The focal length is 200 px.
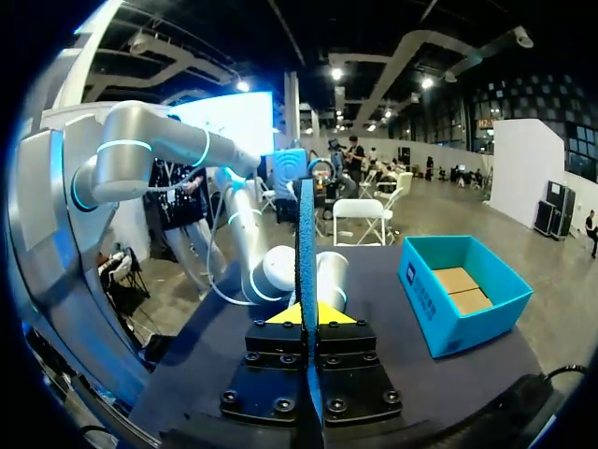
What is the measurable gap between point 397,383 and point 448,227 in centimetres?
342.5

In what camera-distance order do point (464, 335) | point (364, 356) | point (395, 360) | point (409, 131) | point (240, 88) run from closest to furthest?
1. point (364, 356)
2. point (464, 335)
3. point (395, 360)
4. point (240, 88)
5. point (409, 131)

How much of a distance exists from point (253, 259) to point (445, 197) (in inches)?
228.10

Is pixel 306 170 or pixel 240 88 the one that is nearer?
pixel 306 170

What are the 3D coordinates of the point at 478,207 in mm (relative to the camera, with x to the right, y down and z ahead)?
(4575, -625, 3937)

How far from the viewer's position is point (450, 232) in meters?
2.672

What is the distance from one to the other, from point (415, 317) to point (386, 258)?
32.6 cm

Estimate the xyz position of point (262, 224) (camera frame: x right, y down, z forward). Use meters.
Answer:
(-0.135, -0.016, 0.519)

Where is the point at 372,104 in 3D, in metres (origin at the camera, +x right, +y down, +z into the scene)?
(2.116, -4.413, 5.668)

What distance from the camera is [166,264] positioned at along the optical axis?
87.55 inches

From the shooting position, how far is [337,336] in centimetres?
7.7

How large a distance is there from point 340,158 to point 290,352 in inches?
133.84

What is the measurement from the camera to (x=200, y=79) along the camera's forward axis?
3.789 meters

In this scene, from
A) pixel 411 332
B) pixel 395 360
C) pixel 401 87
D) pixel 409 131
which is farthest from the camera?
pixel 409 131

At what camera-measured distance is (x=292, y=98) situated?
5.026m

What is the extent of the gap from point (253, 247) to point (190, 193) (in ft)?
3.760

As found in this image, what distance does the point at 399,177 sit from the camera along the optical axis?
92.39 inches

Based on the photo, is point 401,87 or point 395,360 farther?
point 401,87

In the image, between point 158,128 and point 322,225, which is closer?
point 158,128

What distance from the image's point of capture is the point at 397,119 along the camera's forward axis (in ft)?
19.033

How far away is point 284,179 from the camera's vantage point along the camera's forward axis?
306.8 centimetres

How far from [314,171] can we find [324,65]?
4376 millimetres

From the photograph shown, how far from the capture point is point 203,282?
5.392ft
